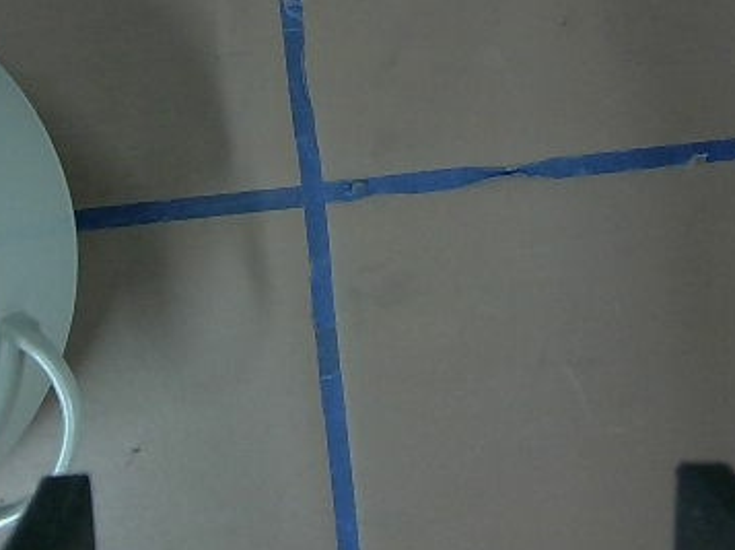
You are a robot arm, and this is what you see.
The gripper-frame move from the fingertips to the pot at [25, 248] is 12 centimeters left, 0 centimeters up and 19 centimeters forward.
